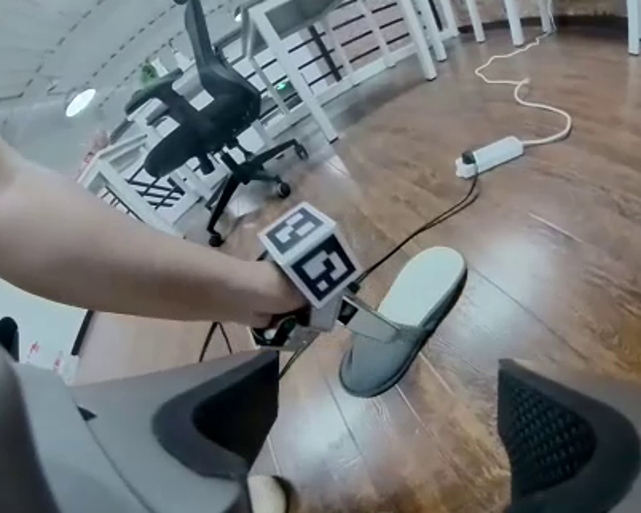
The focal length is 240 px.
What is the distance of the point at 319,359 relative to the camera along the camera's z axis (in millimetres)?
498

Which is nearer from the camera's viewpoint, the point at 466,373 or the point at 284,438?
the point at 466,373

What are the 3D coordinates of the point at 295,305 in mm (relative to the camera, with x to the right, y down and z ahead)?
(-27, 52, 265)

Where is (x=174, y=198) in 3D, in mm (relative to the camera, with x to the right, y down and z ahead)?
(-1536, -574, 2411)

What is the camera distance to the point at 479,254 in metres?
0.403

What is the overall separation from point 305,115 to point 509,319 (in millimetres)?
2487

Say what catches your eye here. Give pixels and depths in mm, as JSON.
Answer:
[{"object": "slipper", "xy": [407, 303], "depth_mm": 415}]

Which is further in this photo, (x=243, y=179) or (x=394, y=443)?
(x=243, y=179)

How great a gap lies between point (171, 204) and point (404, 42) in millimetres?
3077

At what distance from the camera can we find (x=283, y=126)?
224.0 centimetres

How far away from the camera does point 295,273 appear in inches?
9.03

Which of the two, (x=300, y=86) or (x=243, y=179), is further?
(x=243, y=179)

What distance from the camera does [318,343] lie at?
524mm

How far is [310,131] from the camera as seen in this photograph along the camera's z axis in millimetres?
1686

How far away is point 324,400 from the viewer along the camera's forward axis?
435 millimetres

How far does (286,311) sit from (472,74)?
60.34 inches

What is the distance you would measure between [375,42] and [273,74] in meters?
1.130

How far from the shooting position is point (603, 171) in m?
0.284
